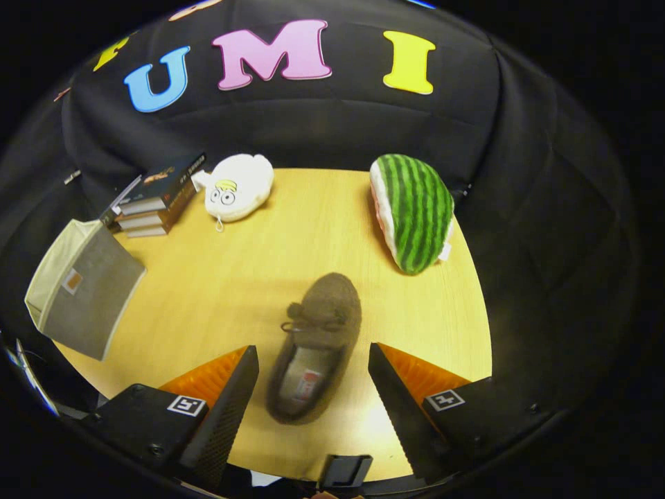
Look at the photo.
1. If you stretched a string from the wooden table @ x=253, y=277 straight to the watermelon-slice plush @ x=413, y=211, how long would it be?
About 0.294 m
2. Depth of the white plush toy @ x=235, y=187 from the viewer?
About 0.432 m
3. distance from camera to the watermelon-slice plush @ x=413, y=211?
About 0.342 m
